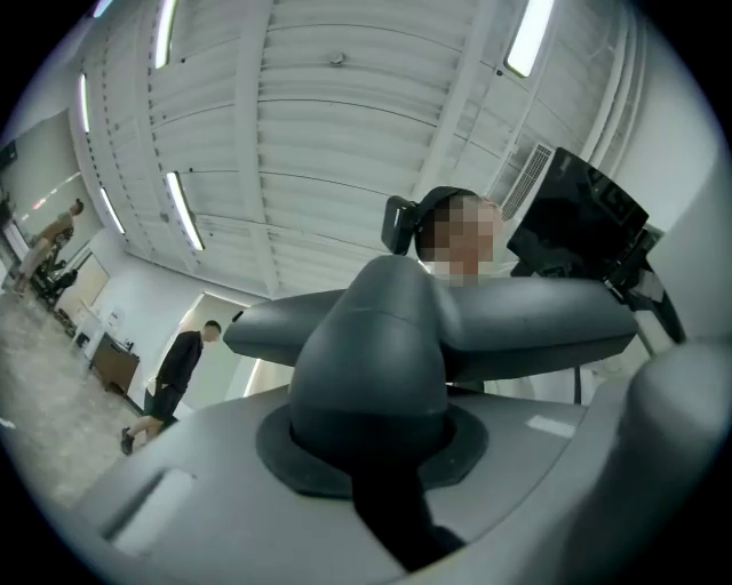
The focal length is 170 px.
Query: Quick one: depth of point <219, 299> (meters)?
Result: around 2.699 meters
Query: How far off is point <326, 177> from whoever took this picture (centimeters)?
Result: around 148.4 centimeters
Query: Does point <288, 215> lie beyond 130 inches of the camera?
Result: no
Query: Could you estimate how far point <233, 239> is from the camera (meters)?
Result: around 2.129 meters
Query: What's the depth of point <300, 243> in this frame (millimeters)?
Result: around 2121 millimeters
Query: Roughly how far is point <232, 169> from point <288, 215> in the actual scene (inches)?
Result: around 33.4 inches
